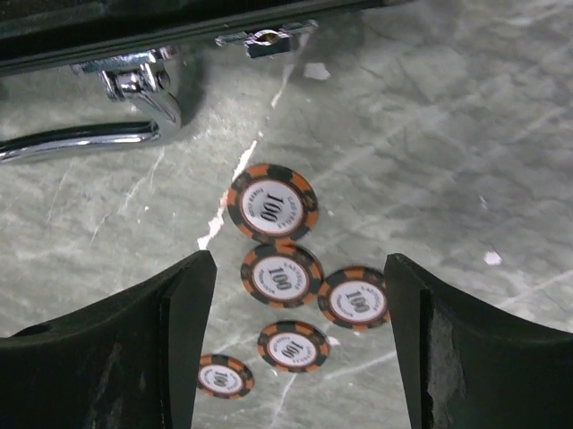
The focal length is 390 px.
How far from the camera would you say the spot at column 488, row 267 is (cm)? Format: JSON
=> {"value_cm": 17.1}
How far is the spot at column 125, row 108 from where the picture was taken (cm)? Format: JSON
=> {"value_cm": 16.0}
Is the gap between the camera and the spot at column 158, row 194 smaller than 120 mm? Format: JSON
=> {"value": false}
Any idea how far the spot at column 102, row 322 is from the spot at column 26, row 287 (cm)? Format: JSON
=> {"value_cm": 18.8}
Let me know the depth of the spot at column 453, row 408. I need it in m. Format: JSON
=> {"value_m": 0.075}
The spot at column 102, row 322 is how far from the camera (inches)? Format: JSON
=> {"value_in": 3.2}
